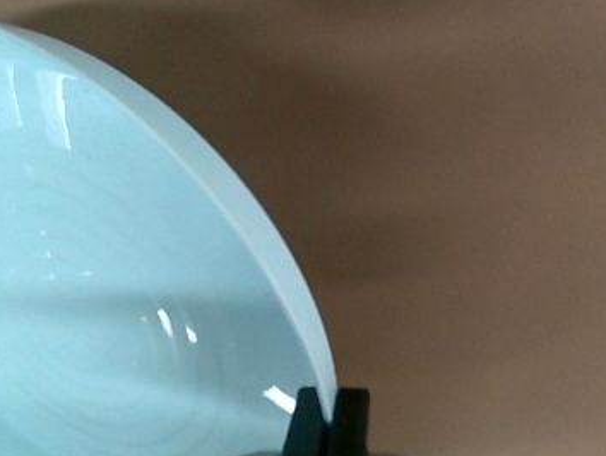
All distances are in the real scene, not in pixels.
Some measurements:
Q: Calculate the distance from pixel (499, 408) to pixel (317, 419). Tell me briefly.
A: About 21 centimetres apart.
Q: Calculate the distance from pixel (574, 0) to pixel (584, 259). Tell me briefly.
A: About 11 centimetres apart.
Q: Calculate the distance from pixel (48, 134) to pixel (62, 9). Tell me briefly.
A: About 10 centimetres apart.
